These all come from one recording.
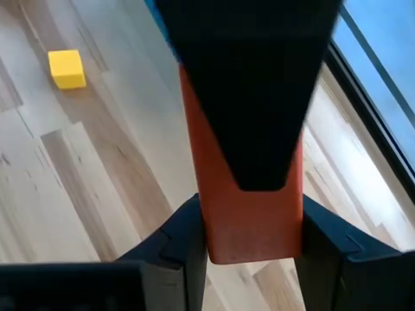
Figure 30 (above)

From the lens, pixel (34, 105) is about 31 cm away.
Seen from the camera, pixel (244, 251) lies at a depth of 9 cm.
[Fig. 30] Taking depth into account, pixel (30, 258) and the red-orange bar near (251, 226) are 27 cm apart.
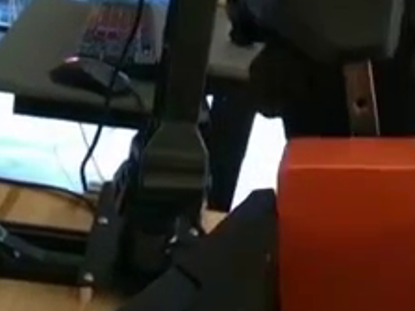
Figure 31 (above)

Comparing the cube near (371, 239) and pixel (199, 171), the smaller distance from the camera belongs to the cube near (371, 239).
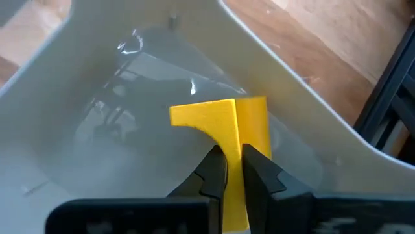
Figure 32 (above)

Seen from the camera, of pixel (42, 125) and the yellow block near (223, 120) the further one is pixel (42, 125).
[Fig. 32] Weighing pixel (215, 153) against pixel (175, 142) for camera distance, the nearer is pixel (215, 153).
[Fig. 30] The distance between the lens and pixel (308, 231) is 8 cm.
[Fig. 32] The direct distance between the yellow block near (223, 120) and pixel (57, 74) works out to 11 cm.
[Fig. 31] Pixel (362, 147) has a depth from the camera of 11 cm.
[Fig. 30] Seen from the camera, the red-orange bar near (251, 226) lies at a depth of 8 cm.
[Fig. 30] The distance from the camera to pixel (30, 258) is 27 cm.
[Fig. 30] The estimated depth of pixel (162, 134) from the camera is 34 cm.
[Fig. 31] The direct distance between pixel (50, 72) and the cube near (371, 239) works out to 96 cm.
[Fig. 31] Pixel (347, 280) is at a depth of 9 cm.
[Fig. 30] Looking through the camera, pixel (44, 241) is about 28 cm away.
